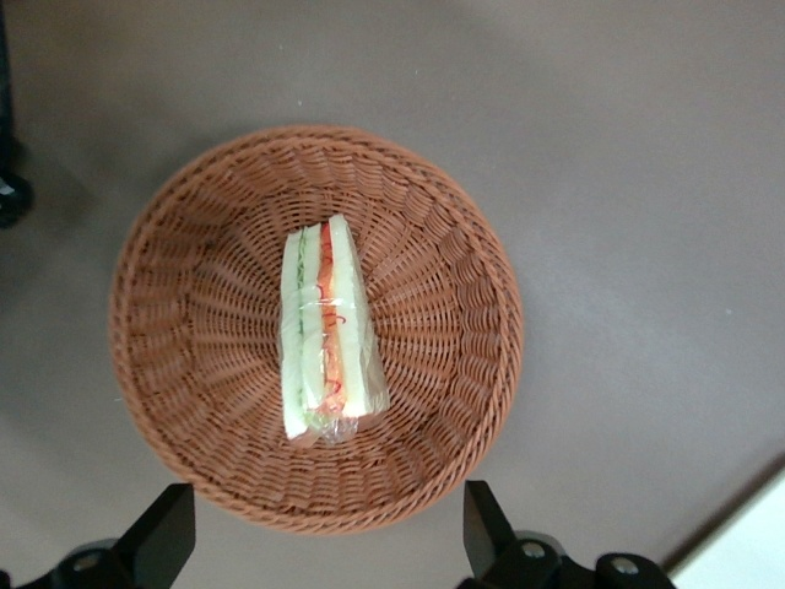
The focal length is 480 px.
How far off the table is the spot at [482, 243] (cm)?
approximately 5.6cm
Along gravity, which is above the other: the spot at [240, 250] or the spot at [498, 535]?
the spot at [498, 535]
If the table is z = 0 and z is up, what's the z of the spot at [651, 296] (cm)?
approximately 0.0cm
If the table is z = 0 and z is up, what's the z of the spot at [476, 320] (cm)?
approximately 3.1cm
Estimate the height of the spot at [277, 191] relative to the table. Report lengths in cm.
approximately 2.1cm
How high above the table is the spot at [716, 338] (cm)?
approximately 0.0cm
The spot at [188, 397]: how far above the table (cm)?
approximately 2.5cm
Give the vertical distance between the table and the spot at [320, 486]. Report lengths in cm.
approximately 3.3cm
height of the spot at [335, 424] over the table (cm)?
approximately 13.5cm
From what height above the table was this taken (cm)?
approximately 38.1cm
